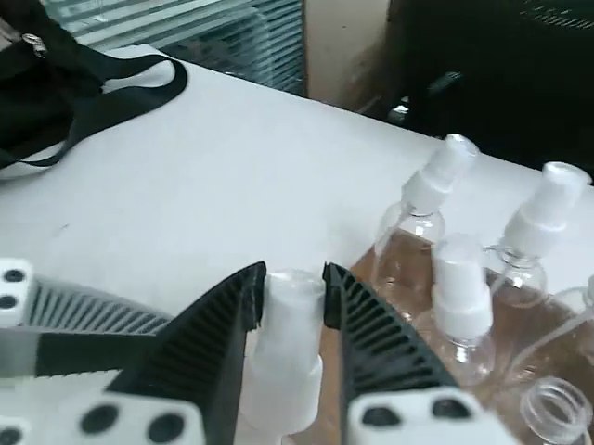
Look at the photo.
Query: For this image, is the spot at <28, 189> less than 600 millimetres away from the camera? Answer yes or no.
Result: Yes.
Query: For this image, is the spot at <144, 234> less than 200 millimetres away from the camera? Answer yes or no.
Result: No.
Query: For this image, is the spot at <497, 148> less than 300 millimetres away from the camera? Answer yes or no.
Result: No.
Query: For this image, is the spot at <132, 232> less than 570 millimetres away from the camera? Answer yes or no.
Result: Yes.
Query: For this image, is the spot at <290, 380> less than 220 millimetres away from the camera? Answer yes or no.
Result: Yes.
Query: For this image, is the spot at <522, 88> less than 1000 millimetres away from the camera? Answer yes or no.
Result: Yes.
